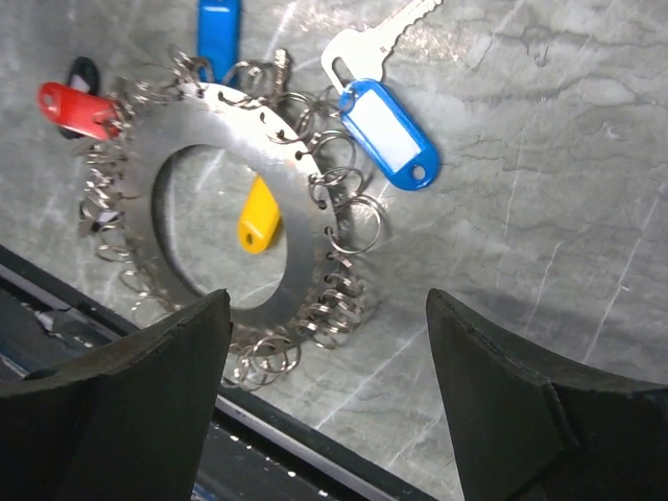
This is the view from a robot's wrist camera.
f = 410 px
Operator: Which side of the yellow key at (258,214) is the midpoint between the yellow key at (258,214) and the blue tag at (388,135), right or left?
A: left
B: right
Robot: B
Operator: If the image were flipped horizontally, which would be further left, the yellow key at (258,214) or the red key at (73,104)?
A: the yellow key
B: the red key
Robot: A
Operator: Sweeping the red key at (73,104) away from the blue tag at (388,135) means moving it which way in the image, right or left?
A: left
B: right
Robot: A
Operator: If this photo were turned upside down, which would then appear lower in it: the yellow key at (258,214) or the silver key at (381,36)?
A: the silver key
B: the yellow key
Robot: A
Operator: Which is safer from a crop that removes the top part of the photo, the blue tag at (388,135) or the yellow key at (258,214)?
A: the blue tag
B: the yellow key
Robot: B
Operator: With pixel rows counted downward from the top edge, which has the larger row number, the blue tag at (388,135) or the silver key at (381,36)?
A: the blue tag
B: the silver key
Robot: A
